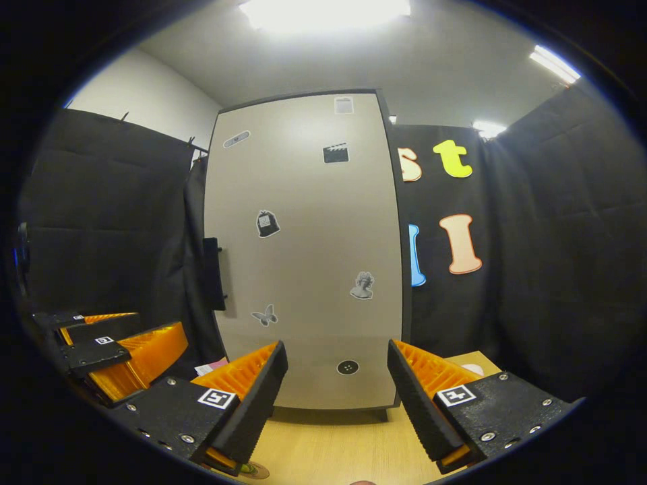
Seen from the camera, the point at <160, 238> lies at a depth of 30.2 in.
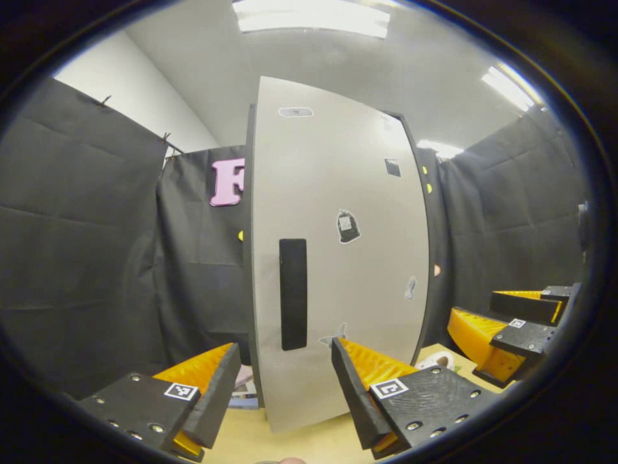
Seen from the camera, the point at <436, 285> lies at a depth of 36.1 in.
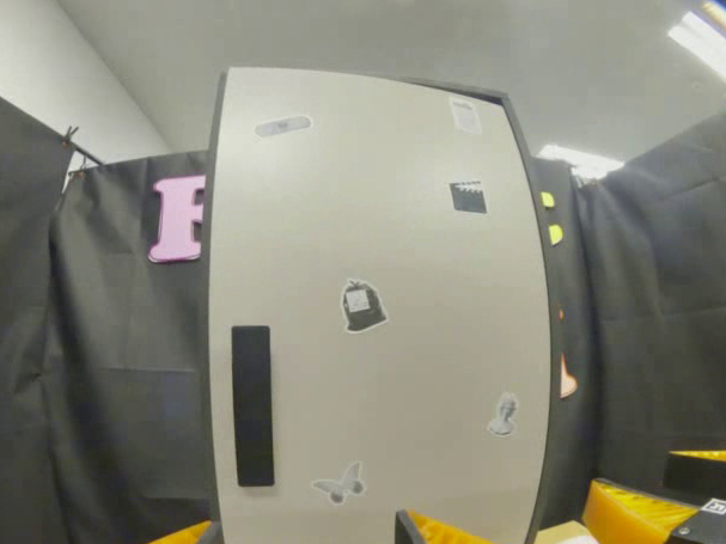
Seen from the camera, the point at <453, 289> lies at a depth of 16.1 in.
